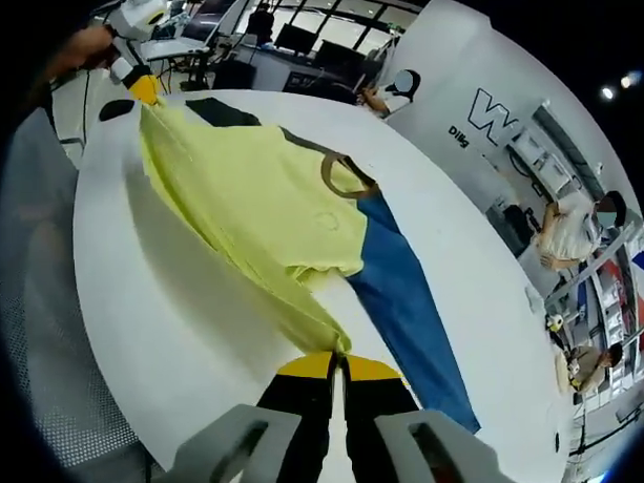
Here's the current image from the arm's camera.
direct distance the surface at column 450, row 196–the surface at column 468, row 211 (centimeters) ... 11
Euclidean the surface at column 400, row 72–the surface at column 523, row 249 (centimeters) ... 198
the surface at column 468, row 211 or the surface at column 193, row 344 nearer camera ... surface at column 193, row 344
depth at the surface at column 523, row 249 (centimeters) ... 138
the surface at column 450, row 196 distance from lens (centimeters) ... 69
